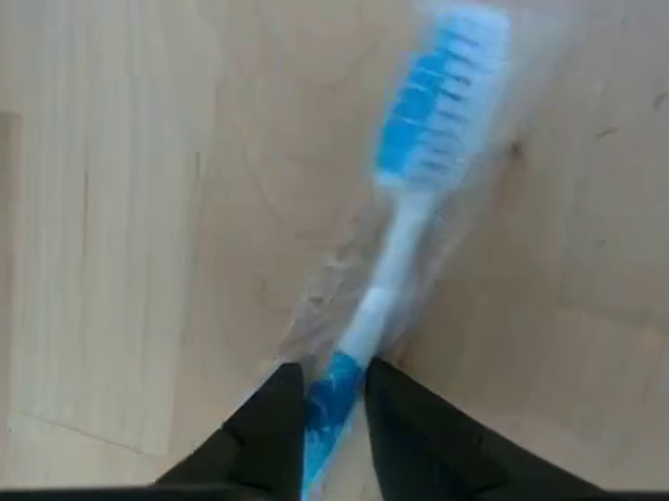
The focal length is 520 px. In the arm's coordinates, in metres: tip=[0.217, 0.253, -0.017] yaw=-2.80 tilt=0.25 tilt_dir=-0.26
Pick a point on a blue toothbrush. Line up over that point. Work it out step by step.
Blue toothbrush: at (400, 238)
Where the gripper would land: (333, 379)
Gap right in the image ≈ 0.012 m
Gap up in the image ≈ 0.032 m
Image right, in the arm's axes = (cos(yaw), sin(yaw)) = (cos(-2.80), sin(-2.80)) = (-0.942, -0.335)
Image up, in the arm's axes = (-sin(yaw), cos(yaw)) = (0.335, -0.942)
Move = gap right * image right + gap up * image up = 0.012 * (-0.942, -0.335) + 0.032 * (0.335, -0.942) = (-0.001, -0.034) m
New position = tip + move = (0.217, 0.253) + (-0.001, -0.034) = (0.216, 0.219) m
Length of the move = sqrt((-0.001)^2 + (-0.034)^2) = 0.034 m
Lined up to begin with (within 0.02 m)? 0.034 >= 0.02, so no
